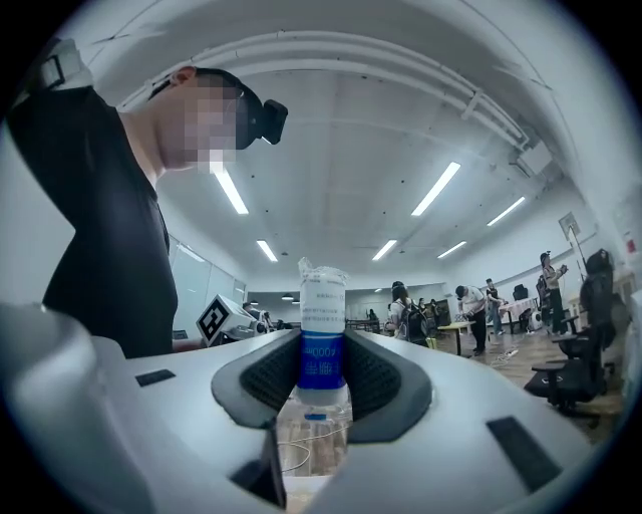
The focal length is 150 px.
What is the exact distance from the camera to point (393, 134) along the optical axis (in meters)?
1.92

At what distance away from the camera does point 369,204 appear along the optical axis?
135.95 inches

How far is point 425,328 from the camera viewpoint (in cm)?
148.3

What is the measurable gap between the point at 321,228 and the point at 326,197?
114.2 cm

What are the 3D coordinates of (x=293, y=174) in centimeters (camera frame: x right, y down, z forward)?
(-56.2, -161.3, 273.6)

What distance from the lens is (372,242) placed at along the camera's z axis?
16.221ft

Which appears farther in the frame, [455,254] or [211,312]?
[455,254]

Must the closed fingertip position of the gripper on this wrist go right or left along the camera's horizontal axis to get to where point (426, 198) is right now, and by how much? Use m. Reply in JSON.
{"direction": "right", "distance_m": 1.723}

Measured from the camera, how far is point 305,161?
98.44 inches

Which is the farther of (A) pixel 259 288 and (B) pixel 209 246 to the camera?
(A) pixel 259 288

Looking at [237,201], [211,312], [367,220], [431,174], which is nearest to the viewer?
[211,312]

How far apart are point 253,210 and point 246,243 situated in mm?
1614

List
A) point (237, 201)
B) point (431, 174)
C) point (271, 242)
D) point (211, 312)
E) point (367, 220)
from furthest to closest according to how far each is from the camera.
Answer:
point (271, 242) → point (367, 220) → point (431, 174) → point (237, 201) → point (211, 312)

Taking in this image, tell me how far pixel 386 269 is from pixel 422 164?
3.90 metres

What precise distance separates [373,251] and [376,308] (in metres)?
2.22

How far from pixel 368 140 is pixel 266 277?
4969 millimetres

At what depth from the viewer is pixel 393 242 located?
345.6 centimetres

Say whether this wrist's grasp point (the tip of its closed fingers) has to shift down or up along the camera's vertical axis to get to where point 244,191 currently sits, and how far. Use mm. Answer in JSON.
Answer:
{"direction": "up", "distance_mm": 1472}

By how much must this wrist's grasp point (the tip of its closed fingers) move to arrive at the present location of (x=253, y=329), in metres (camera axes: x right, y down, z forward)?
(-0.117, 0.079, 0.137)

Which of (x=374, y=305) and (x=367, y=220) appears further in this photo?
(x=374, y=305)

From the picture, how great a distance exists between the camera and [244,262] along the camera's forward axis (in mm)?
4891

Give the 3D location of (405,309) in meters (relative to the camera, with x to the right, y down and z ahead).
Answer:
(0.999, 0.638, 1.622)

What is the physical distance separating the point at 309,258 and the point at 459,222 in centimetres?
513.5

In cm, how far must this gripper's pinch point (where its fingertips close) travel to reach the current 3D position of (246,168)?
326.7

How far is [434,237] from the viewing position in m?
4.45

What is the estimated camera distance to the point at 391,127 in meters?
1.43

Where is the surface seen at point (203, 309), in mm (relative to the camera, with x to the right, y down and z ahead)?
(-2536, 1139, 2649)
